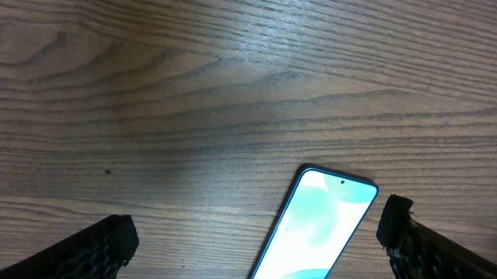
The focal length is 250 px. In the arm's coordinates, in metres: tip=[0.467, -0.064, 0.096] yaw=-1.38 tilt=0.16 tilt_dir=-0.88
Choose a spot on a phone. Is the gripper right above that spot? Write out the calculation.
Phone: pixel (330, 197)
Where the gripper would land: (229, 135)
Offset right in the picture ≈ 0.083 m
Offset up in the picture ≈ -0.056 m
Picture right, in the arm's axes = (cos(yaw), sin(yaw)) = (cos(-1.38), sin(-1.38)) = (0.190, -0.982)
Picture up, in the arm's axes = (-sin(yaw), cos(yaw)) = (0.982, 0.190)
Move = offset right × picture right + offset up × picture up = 0.083 × (0.190, -0.982) + (-0.056) × (0.982, 0.190) = (-0.039, -0.092) m
New position = tip + move = (0.467, -0.064) + (-0.039, -0.092) = (0.428, -0.156) m
Distance to move = √((-0.039)² + (-0.092)²) = 0.100 m
Lined up (within 0.02 m)? 0.100 ≥ 0.02, so no
